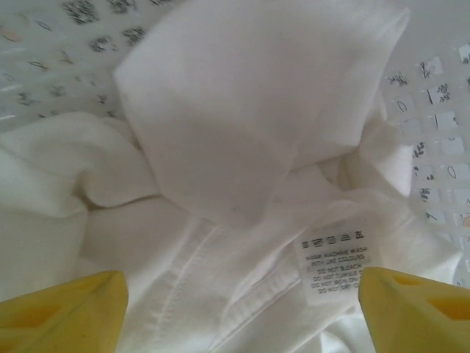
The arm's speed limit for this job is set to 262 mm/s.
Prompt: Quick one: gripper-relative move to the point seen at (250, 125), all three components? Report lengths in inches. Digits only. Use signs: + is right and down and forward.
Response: [+0.1, -1.8, +0.8]

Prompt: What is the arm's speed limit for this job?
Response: The arm's speed limit is 262 mm/s.

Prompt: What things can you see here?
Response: I can see white fabric with a printed care label, a white perforated surface like a basket, and two yellow gripper fingers.

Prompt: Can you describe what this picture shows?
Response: Two yellow gripper fingers reach toward crumpled white cloth lying in what looks like a white plastic basket with rows of holes.

